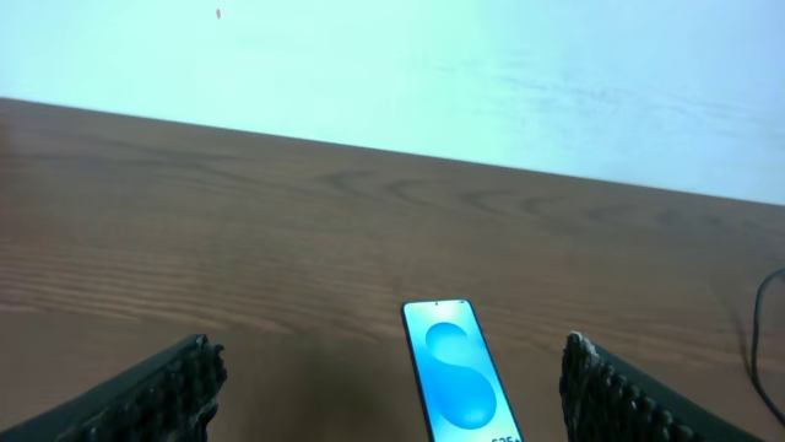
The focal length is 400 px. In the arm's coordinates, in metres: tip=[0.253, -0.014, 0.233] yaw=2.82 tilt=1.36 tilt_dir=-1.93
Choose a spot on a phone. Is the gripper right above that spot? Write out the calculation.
Phone: pixel (467, 409)
Where the gripper would land: below the image
Error right in the image ≈ 0.100 m
Error up in the image ≈ 0.109 m
Image right, in the arm's axes = (cos(yaw), sin(yaw)) = (cos(2.82), sin(2.82)) = (-0.949, 0.316)
Image up, in the arm's axes = (-sin(yaw), cos(yaw)) = (-0.316, -0.949)
Move = error right × image right + error up × image up = 0.100 × (-0.949, 0.316) + 0.109 × (-0.316, -0.949) = (-0.129, -0.072) m
New position = tip + move = (0.253, -0.014) + (-0.129, -0.072) = (0.124, -0.086) m
Length of the move = √((-0.129)² + (-0.072)²) = 0.148 m
Lined up (within 0.02 m)? 0.148 ≥ 0.02, so no
